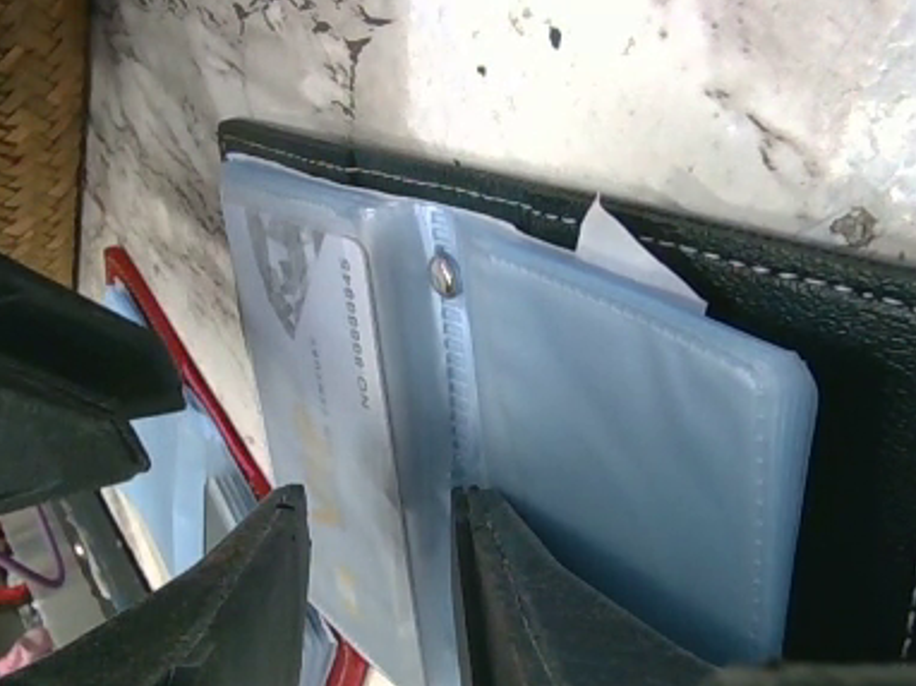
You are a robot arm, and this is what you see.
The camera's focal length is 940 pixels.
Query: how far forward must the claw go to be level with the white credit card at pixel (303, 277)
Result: 3.4 cm
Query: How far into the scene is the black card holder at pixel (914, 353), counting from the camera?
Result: 7.7 cm
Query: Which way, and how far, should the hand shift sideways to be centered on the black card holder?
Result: 4.6 cm to the right
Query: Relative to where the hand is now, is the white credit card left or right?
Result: left
